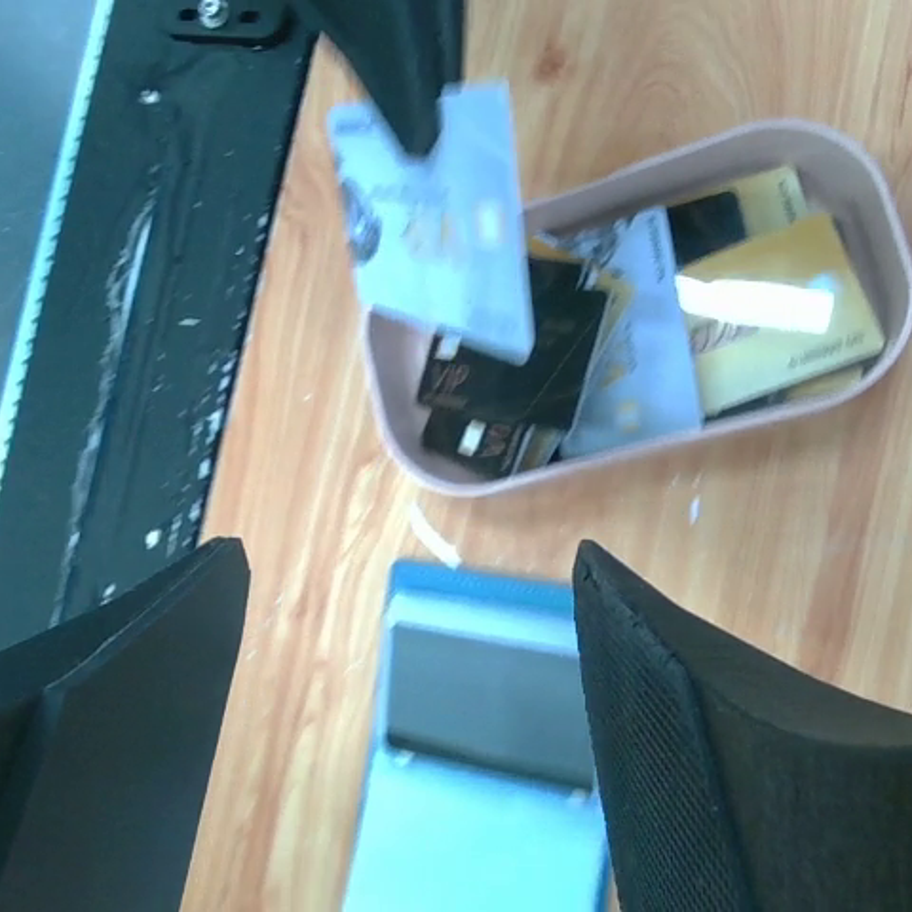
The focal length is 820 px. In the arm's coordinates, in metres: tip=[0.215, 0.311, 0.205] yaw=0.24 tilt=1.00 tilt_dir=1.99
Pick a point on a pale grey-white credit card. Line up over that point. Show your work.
Pale grey-white credit card: pixel (432, 208)
Where the gripper would land: (546, 551)
Gap right in the picture ≈ -0.001 m
Gap up in the picture ≈ 0.079 m
Picture right, in the arm's axes = (cos(yaw), sin(yaw)) = (cos(0.24), sin(0.24)) = (0.971, 0.238)
Picture up, in the arm's axes = (-sin(yaw), cos(yaw)) = (-0.238, 0.971)
Move = gap right × picture right + gap up × picture up = -0.001 × (0.971, 0.238) + 0.079 × (-0.238, 0.971) = (-0.020, 0.076) m
Goal = tip + move = (0.215, 0.311) + (-0.020, 0.076) = (0.195, 0.387) m
Distance to move = √((-0.020)² + 0.076²) = 0.079 m
Lined up before moving (within 0.02 m)? 0.079 ≥ 0.02, so no
